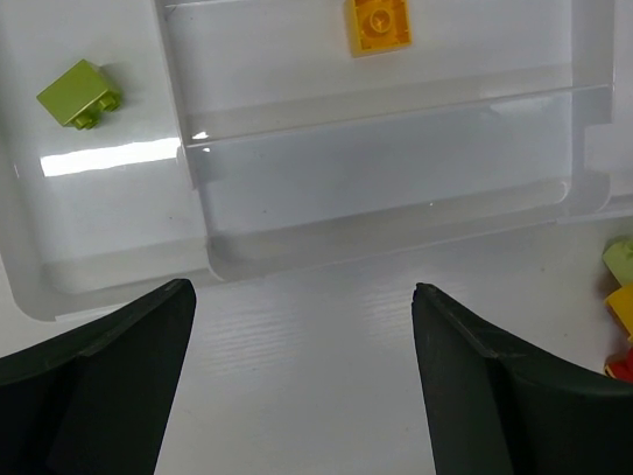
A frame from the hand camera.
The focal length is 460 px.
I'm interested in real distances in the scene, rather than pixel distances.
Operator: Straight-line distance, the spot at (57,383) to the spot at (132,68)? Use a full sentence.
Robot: The estimated distance from the spot at (132,68) to the spot at (57,383) is 23.5 cm.
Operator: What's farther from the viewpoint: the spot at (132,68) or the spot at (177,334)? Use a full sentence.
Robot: Of the spot at (132,68) and the spot at (177,334), the one with the larger depth is the spot at (132,68).
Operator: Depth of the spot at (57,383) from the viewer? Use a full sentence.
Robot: From the lens, the spot at (57,383) is about 7.4 cm away.
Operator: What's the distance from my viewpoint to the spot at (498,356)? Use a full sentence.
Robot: In this image, the depth of the spot at (498,356) is roughly 8.4 cm.
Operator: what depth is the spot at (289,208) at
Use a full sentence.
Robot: The range from the camera to the spot at (289,208) is 29.8 cm.
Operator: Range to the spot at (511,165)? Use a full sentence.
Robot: Measured from the camera, the spot at (511,165) is 31.9 cm away.
